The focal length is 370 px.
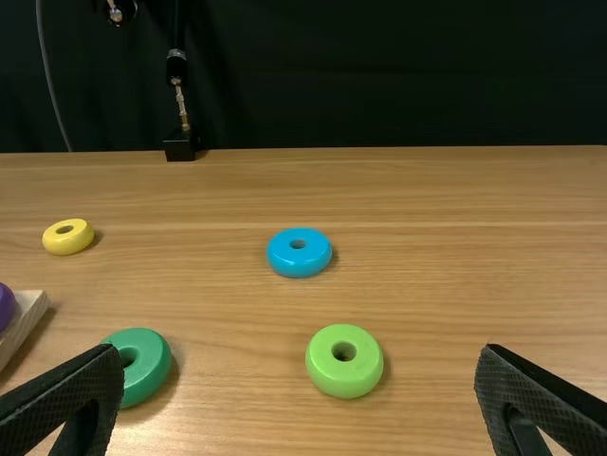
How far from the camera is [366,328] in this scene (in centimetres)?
29.4

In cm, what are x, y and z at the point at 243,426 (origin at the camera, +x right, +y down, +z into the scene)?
(-3.4, 12.5, 23.2)

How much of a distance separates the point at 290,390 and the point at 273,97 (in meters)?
0.547

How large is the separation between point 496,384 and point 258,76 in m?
0.657

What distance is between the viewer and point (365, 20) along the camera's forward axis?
59.3cm

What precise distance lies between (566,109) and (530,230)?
0.384m

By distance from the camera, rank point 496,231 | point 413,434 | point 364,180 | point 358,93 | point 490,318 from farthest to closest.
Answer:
1. point 358,93
2. point 364,180
3. point 496,231
4. point 490,318
5. point 413,434

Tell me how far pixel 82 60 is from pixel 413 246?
0.655 metres

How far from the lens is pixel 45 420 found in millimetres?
68

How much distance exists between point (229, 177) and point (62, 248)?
23.1 centimetres

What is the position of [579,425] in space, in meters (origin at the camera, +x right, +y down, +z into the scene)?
(0.047, 0.032, 0.060)

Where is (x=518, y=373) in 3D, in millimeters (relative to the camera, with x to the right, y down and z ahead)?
(46, 30, 76)

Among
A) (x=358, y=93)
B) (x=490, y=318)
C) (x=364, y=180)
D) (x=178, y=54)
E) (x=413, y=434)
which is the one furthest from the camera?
(x=358, y=93)

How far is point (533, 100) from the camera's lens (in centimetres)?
63.1

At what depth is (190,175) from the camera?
0.541m

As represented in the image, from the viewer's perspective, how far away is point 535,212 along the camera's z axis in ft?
1.398

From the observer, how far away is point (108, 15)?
47.0 centimetres

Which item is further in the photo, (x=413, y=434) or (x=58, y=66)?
(x=58, y=66)

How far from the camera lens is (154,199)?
483 mm

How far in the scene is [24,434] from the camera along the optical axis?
64mm

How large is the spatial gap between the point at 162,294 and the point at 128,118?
49.7 centimetres

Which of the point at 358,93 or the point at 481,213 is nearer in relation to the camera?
the point at 481,213

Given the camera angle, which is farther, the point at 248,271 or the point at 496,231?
the point at 496,231
